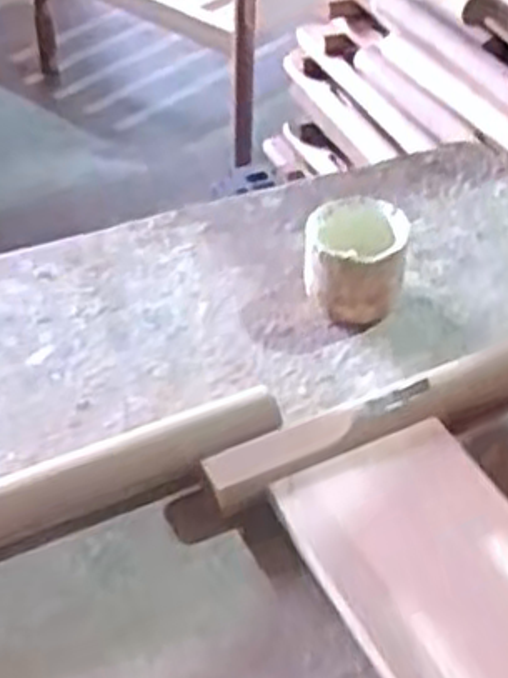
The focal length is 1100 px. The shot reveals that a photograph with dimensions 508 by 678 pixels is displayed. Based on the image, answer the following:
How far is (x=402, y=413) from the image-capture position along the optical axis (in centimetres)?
83.6

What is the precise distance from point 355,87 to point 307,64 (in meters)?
0.111

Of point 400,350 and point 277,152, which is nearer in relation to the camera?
point 400,350

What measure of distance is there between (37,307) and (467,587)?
0.459 meters

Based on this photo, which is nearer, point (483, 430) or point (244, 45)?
point (483, 430)

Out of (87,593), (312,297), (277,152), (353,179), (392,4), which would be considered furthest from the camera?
(277,152)

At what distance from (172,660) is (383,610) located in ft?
0.466

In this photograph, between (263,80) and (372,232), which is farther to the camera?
(263,80)

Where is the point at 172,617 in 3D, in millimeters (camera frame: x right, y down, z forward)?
(-55, 187, 757)

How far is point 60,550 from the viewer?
2.602ft

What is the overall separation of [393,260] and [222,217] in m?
0.217

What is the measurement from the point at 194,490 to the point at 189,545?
0.041 m

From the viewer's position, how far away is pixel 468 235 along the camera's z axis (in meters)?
1.063

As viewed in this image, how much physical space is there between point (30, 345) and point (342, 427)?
0.288m

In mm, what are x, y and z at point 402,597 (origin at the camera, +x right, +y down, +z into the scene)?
(98, 169, 735)

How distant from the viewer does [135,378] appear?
92.2 centimetres

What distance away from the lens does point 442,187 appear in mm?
1113

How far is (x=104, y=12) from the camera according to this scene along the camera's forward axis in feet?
8.594

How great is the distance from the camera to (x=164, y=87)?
2578 millimetres

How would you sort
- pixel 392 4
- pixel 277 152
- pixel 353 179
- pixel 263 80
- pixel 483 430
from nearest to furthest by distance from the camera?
pixel 483 430 → pixel 353 179 → pixel 392 4 → pixel 277 152 → pixel 263 80

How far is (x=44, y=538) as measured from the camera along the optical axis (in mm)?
789

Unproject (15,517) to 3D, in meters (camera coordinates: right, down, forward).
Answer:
(-0.164, 0.122, 0.773)

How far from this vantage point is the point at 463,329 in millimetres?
946
